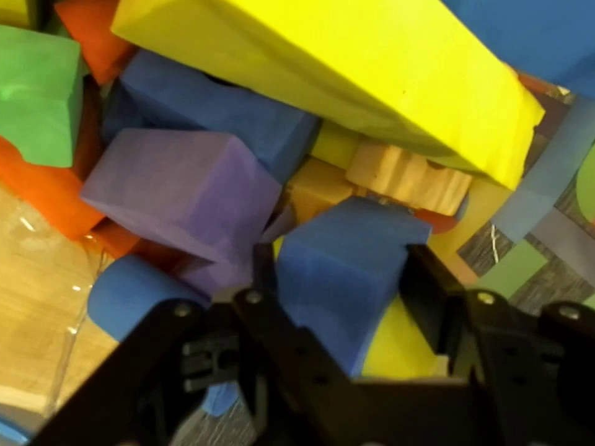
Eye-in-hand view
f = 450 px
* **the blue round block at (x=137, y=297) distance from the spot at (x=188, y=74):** 0.09 m
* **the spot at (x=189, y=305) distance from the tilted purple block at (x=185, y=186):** 0.06 m
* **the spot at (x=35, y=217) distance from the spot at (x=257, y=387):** 0.23 m
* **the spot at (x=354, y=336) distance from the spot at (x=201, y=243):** 0.06 m
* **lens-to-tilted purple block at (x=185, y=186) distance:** 0.16 m
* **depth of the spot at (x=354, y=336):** 0.14 m
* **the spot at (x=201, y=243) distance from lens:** 0.16 m
